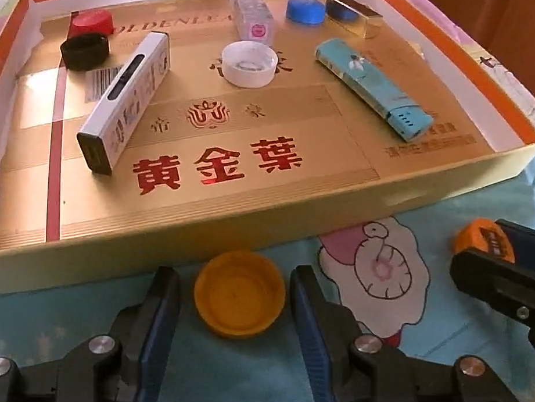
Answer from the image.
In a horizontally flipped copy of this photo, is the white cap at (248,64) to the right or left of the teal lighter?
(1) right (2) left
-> 1
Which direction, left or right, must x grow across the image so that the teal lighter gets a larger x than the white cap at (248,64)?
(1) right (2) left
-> 1
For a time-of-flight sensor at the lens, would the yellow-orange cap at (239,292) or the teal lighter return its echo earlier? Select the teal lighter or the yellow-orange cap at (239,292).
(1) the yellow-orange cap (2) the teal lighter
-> 1
